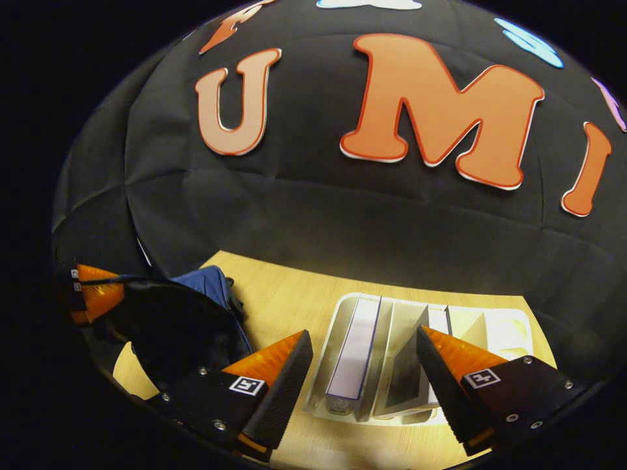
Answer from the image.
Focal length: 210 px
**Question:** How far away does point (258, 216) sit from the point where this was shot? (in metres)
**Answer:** The camera is 0.557 m from point (258, 216).

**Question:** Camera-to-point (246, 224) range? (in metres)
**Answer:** Depth: 0.599 m.

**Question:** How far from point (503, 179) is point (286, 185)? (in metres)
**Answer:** About 0.453 m, straight-line.

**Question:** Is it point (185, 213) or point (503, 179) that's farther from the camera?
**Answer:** Farther: point (185, 213)

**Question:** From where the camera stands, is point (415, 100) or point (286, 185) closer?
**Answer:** Point (415, 100) is in front.

